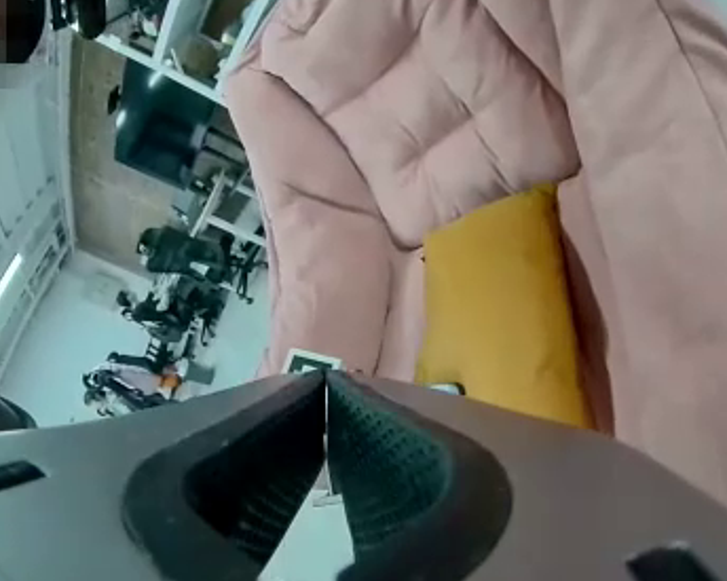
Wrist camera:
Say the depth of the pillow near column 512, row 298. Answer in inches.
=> 14.2 inches from the camera.
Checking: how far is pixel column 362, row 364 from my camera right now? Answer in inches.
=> I'd say 20.2 inches.
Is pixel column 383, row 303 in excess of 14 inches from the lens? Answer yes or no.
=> Yes
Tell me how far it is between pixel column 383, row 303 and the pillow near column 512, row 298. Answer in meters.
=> I'd say 0.235 meters.
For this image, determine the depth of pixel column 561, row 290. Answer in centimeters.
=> 34.9 centimeters, roughly.
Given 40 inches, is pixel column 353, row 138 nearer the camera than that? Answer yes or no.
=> Yes
